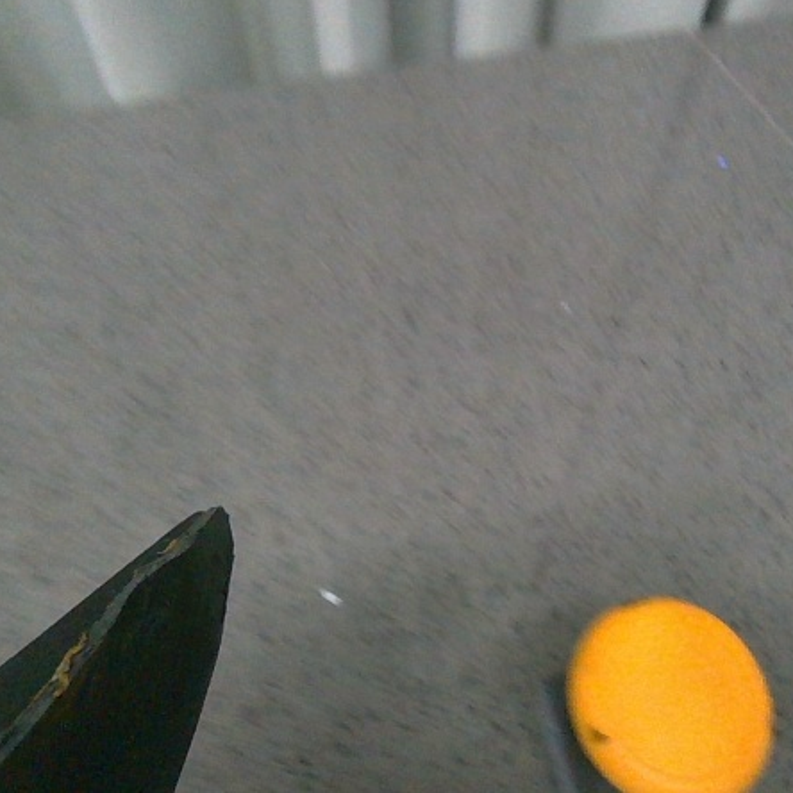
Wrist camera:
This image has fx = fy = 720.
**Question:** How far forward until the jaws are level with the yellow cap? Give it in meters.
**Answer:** 0.008m

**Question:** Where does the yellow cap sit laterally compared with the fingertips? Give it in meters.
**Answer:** right 0.033m

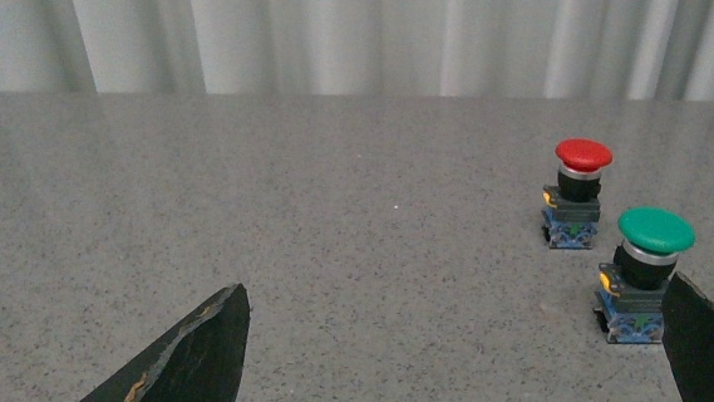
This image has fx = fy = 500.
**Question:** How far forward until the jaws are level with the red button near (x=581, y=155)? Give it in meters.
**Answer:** 0.232m

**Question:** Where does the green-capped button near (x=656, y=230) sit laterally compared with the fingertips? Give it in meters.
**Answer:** right 0.128m

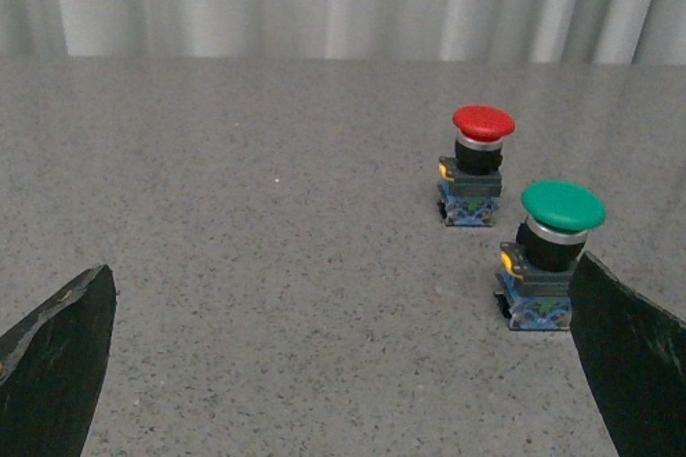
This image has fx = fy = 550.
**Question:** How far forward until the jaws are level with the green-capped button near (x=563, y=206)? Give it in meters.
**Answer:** 0.142m

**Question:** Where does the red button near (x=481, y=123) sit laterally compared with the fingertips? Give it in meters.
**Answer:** right 0.116m

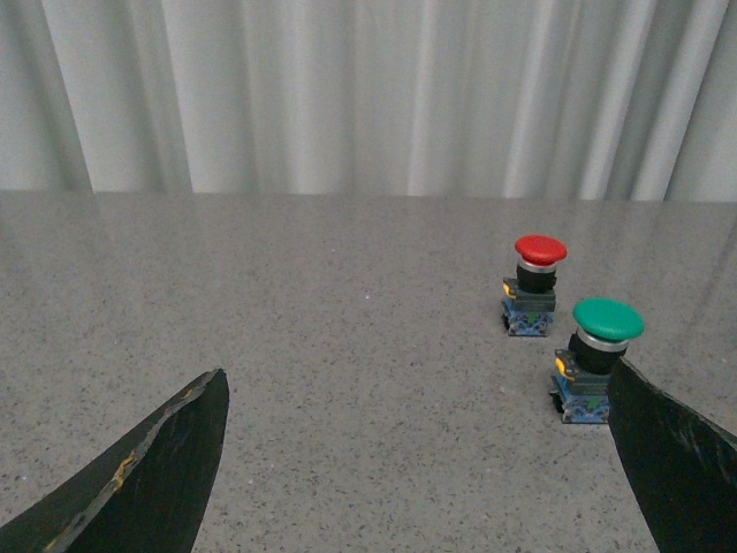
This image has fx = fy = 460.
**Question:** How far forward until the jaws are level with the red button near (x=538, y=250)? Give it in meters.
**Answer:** 0.231m

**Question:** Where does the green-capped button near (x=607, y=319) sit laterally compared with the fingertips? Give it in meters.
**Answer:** right 0.130m

